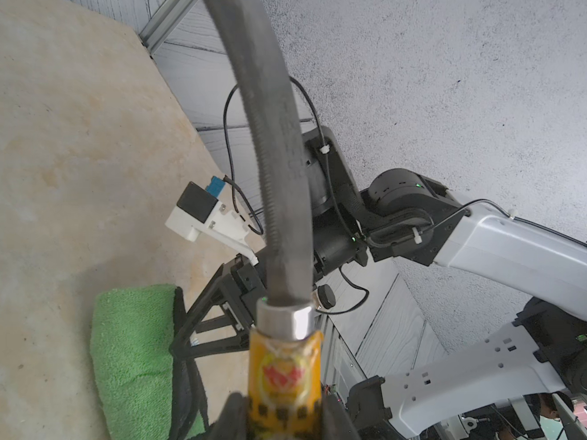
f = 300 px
Seen from the camera, the surface at (x=51, y=380) lies at a depth of 22.3 cm.
The surface at (x=461, y=262) lies at roughly 27.8 cm from the camera.
The camera sees the surface at (x=323, y=107) at a depth of 63.3 cm.
Measured point to point, the surface at (x=523, y=137) and the surface at (x=180, y=429) are 67.2 cm apart.
The surface at (x=461, y=262) and the surface at (x=323, y=107) sit about 44.3 cm from each other.
Going straight from the surface at (x=458, y=4) to the surface at (x=51, y=380) covers 72.8 cm.
The range from the camera to the surface at (x=458, y=4) is 53.7 cm.
Between the surface at (x=467, y=382) and the surface at (x=523, y=137), the one that lies farther from the camera is the surface at (x=523, y=137).
